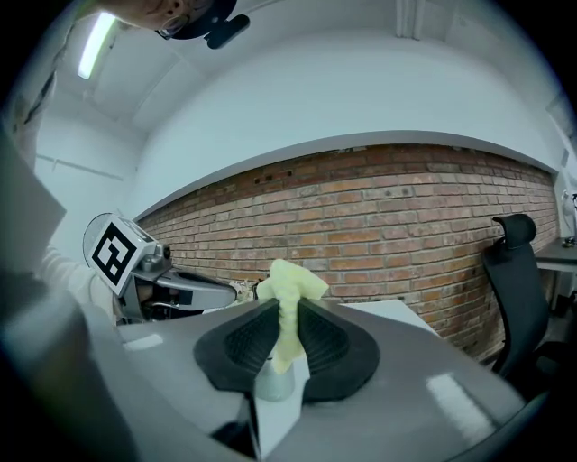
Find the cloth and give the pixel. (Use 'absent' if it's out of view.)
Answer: (x=290, y=287)
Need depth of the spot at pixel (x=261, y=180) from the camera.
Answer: 73.4 cm.
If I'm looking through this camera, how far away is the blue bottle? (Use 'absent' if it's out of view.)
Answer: absent
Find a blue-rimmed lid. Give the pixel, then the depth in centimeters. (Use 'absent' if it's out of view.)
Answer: absent
